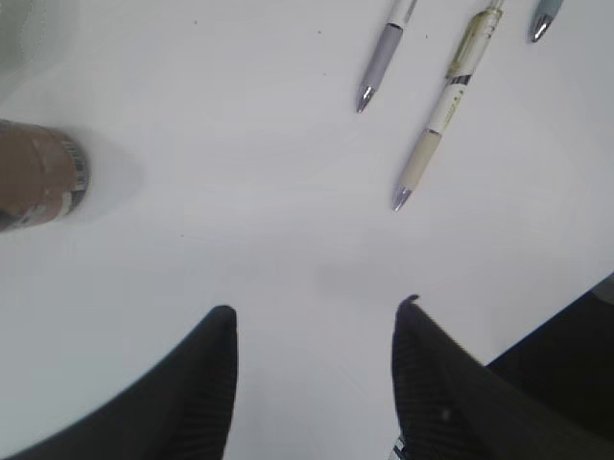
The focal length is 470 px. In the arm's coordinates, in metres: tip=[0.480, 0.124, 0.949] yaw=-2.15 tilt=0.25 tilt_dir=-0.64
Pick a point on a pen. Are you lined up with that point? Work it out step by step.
Pen: pixel (481, 29)
Where the gripper would land: (307, 227)
Offset right in the picture ≈ 0.105 m
Offset up in the picture ≈ 0.125 m
Picture right, in the arm's axes = (cos(yaw), sin(yaw)) = (cos(-2.15), sin(-2.15)) = (-0.547, -0.837)
Picture up, in the arm's axes = (-sin(yaw), cos(yaw)) = (0.837, -0.547)
Move = offset right × picture right + offset up × picture up = 0.105 × (-0.547, -0.837) + 0.125 × (0.837, -0.547) = (0.047, -0.156) m
New position = tip + move = (0.480, 0.124) + (0.047, -0.156) = (0.527, -0.032) m
Distance to move = √(0.047² + (-0.156)²) = 0.163 m
Lined up (within 0.02 m)? 0.163 ≥ 0.02, so no
